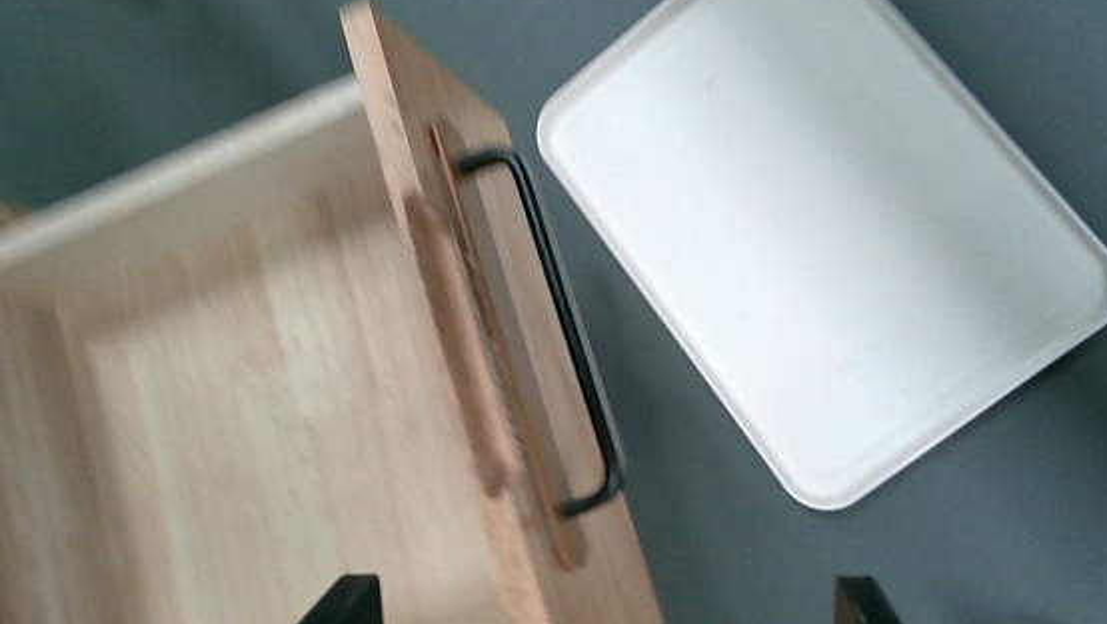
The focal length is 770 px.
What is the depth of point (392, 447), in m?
0.403
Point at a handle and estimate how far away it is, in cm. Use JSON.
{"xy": [486, 159], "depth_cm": 34.3}
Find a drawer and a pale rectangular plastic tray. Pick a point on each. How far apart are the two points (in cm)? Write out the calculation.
Drawer: at (290, 365), depth ≈ 42.2 cm
Pale rectangular plastic tray: at (860, 259), depth ≈ 55.7 cm
Difference in the image plane ≈ 35.7 cm
Depth difference = 55.7 - 42.2 = 13.5 cm
Total distance = √(difference in the image plane² + depth difference²) = √(35.7² + 13.5²) = 38.2 cm
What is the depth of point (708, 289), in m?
0.582
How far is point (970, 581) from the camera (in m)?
0.526
